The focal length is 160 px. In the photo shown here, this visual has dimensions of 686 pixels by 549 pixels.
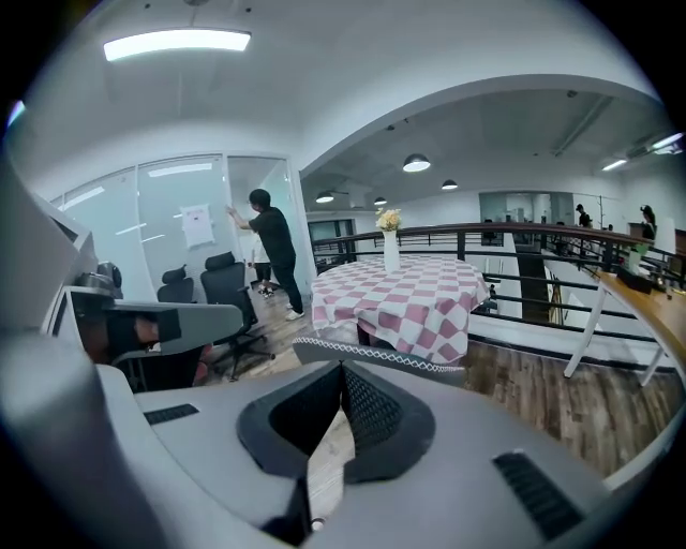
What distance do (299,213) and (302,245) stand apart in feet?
1.549

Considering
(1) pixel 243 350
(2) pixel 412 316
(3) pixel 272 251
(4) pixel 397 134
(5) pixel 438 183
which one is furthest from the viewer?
(5) pixel 438 183

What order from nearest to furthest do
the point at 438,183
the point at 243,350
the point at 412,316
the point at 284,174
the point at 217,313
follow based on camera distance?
the point at 217,313 < the point at 412,316 < the point at 243,350 < the point at 284,174 < the point at 438,183

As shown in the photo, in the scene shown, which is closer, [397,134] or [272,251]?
[272,251]

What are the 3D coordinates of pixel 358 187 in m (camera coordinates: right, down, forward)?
(0.523, -3.237, 5.206)

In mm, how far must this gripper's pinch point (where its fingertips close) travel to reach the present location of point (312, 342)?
203

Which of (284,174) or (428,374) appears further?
(284,174)

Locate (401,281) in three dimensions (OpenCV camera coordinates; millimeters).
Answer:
(275, 10, 745)

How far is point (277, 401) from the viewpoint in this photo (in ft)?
0.189

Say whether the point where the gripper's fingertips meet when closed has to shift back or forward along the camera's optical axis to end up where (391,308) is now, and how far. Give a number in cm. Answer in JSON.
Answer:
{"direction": "forward", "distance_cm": 42.4}

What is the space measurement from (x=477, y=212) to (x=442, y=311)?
19.736 ft

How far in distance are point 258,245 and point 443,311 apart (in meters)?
3.390

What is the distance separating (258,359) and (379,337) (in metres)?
1.399

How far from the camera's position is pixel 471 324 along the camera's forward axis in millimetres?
1245

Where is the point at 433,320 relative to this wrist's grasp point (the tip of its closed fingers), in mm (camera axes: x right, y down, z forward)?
(319, 88, 405)

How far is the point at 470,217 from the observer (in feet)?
14.585

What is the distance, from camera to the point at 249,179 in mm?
2064

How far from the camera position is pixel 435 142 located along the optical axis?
9.618ft

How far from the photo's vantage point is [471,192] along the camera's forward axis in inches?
163.42

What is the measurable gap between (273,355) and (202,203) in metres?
1.869

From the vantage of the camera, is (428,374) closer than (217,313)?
No

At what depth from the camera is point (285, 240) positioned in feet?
6.105

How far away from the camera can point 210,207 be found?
1.482 m

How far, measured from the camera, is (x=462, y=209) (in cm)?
453.2

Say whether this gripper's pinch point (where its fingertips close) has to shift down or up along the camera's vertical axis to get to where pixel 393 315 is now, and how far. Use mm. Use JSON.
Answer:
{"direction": "down", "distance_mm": 69}

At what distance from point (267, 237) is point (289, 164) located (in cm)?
125.9

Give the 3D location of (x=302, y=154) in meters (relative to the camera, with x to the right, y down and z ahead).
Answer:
(-0.620, -1.896, 2.069)
